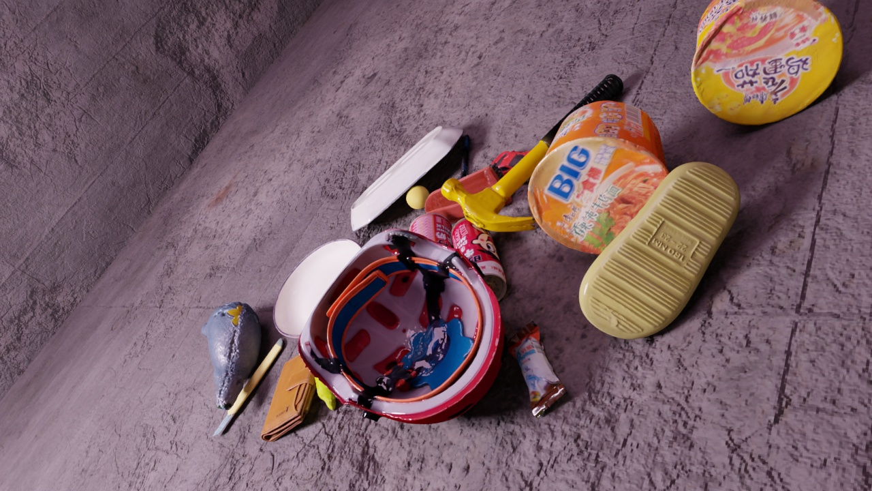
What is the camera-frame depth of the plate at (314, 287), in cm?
103.4
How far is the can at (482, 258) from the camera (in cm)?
81.7
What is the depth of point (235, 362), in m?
1.08
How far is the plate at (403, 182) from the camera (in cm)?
111.6
